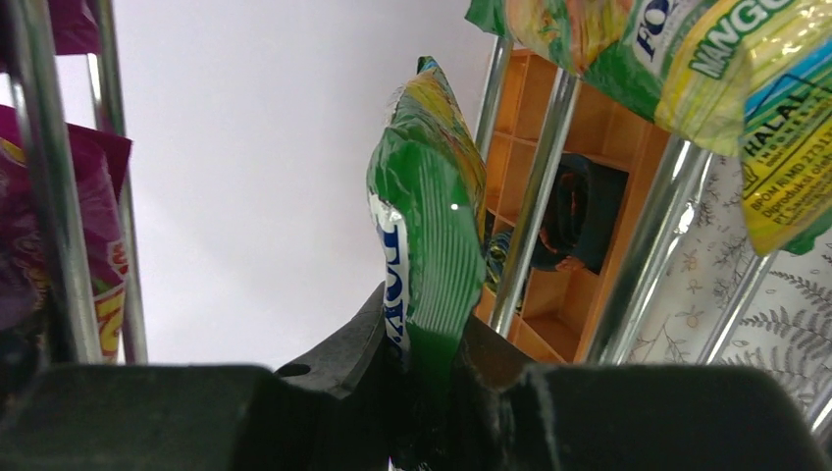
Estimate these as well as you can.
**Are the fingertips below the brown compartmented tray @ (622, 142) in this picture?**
yes

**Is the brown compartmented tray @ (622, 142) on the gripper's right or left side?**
right

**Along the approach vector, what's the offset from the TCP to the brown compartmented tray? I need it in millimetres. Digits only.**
205

